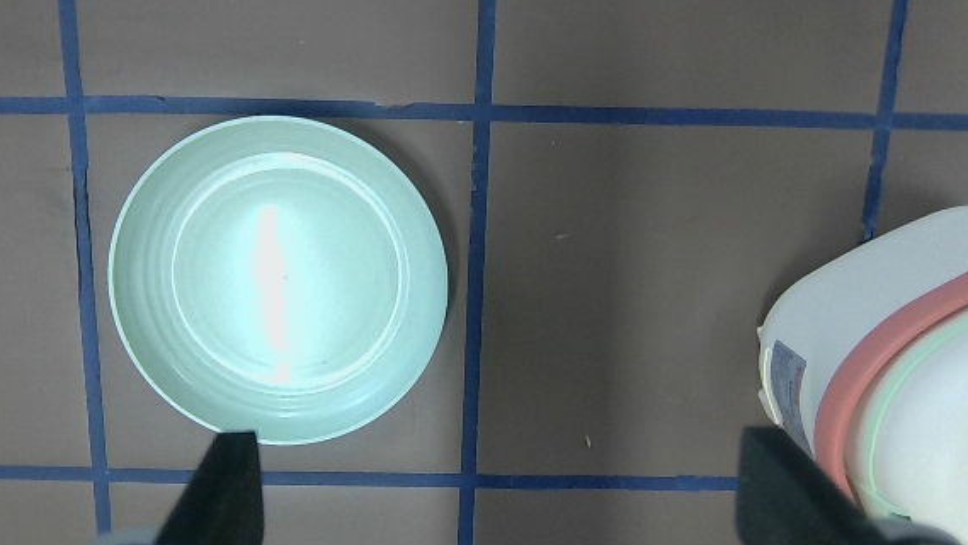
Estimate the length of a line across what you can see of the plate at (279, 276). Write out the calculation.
Physical span ≈ 20.8 cm
Opposite edges: (111, 235), (443, 323)
Span in pixels = sqrt((443 - 111)^2 + (323 - 235)^2) = 343 px
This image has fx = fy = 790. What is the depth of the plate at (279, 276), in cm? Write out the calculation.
Distance = focal length * physical span / span in pixels = 790 * 20.8 / 343 = 47.9 cm
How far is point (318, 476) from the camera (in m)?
0.507
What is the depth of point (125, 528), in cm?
51.3
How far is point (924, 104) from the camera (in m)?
0.476
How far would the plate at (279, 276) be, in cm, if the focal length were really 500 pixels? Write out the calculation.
Distance = focal length * physical span / span in pixels = 500 * 20.8 / 343 = 30.3 cm
